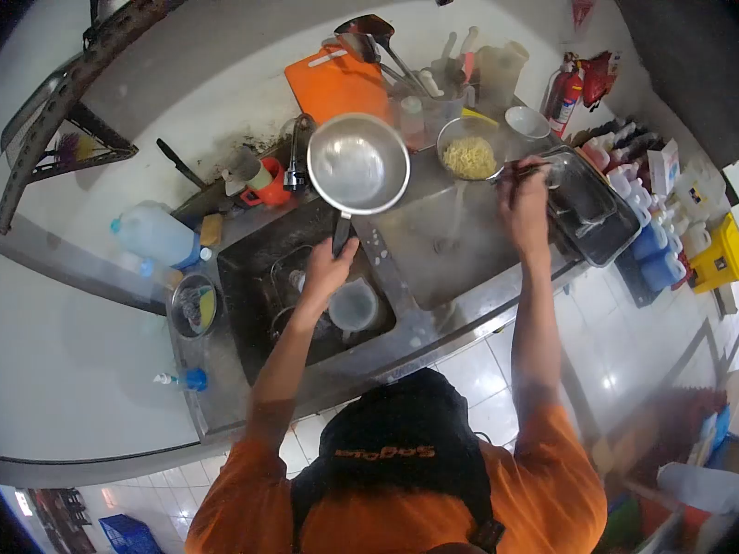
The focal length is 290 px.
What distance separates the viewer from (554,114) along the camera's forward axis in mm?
1017

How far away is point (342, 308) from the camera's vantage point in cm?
80.2

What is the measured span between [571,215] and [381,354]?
2.150 feet

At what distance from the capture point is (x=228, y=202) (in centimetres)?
83.6

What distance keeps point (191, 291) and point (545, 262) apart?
36.09 inches

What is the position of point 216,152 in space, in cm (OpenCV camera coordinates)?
(-46.4, -36.8, 70.6)

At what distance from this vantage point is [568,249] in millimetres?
628

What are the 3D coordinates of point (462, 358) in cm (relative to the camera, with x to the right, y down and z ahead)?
(45.9, 40.6, 132.3)

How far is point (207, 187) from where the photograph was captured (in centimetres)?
78.6

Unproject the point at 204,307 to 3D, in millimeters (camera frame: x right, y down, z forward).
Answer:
(-503, 96, 761)

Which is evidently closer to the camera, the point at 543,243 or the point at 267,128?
the point at 543,243

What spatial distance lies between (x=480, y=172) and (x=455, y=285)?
286 mm

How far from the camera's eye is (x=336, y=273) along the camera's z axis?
438 mm

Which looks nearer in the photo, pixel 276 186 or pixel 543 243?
pixel 543 243

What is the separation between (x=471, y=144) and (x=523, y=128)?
17.18 inches

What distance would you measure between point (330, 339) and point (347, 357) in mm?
323

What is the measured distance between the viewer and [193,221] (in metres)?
0.839

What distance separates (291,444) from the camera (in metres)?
1.481

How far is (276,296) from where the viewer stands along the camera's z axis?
111.8 centimetres

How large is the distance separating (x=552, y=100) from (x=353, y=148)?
3.845 ft
